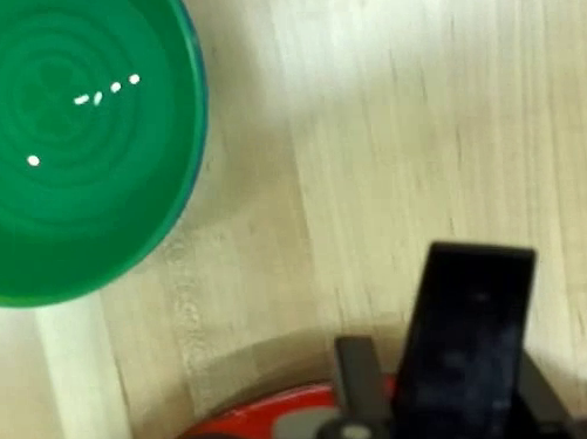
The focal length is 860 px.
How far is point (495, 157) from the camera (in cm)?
28.1
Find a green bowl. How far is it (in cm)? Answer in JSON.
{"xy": [4, 103], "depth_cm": 28.8}
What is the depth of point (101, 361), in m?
0.321
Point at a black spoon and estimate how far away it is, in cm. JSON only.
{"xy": [469, 292], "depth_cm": 14.9}
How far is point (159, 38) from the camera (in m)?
0.276
